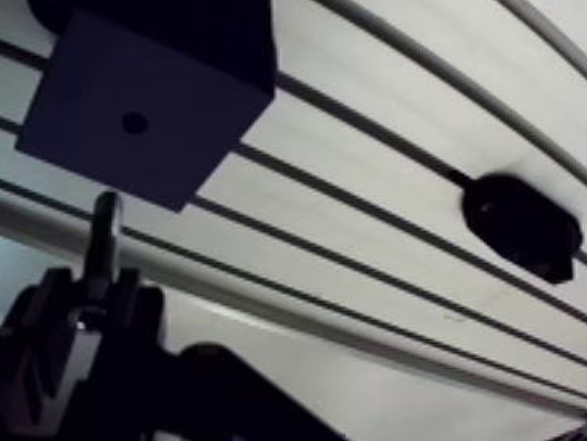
Please identify which of pixel (565, 320) and pixel (579, 77) is nearest the camera.
The closer one is pixel (579, 77).

Now find how far pixel (484, 414) is from pixel (579, 77). [centimeters]
Estimated: 42.4 cm.

is pixel (484, 414) nearer to camera compared to pixel (67, 48)
Answer yes or no.
no

Next, the distance between pixel (67, 48) and pixel (45, 206). [centimeters]
Around 19.2 cm.

